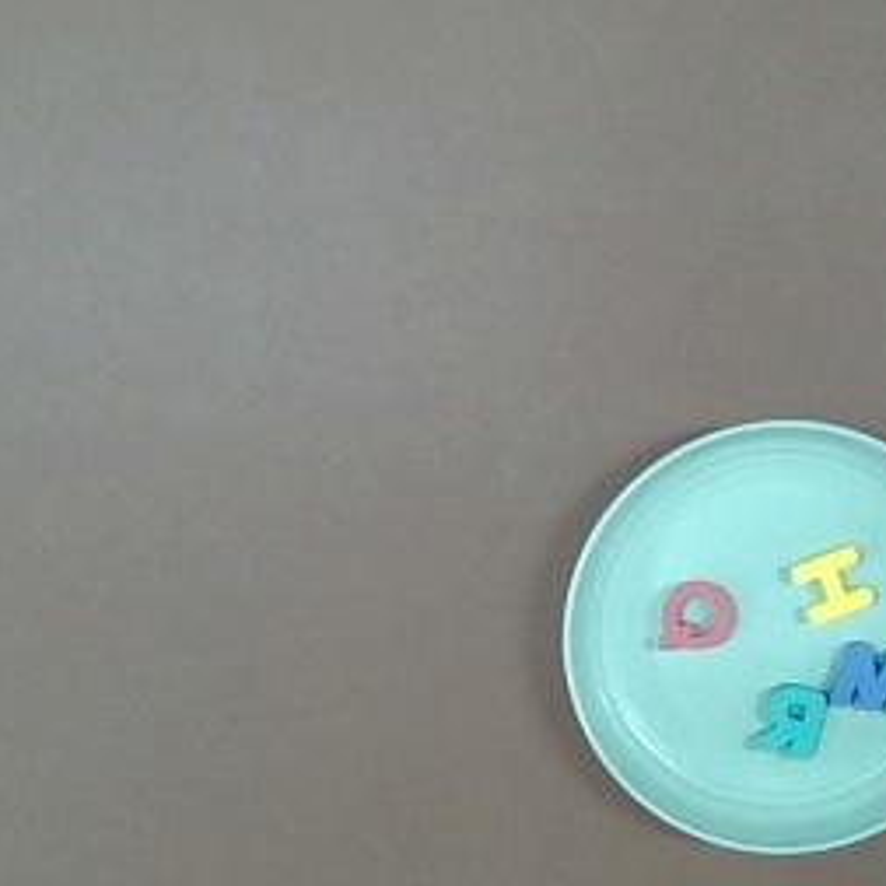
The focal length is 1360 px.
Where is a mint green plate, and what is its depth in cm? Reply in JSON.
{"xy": [768, 495], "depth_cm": 62.8}
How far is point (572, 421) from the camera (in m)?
0.63
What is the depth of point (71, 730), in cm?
64.6
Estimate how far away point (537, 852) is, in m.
0.65
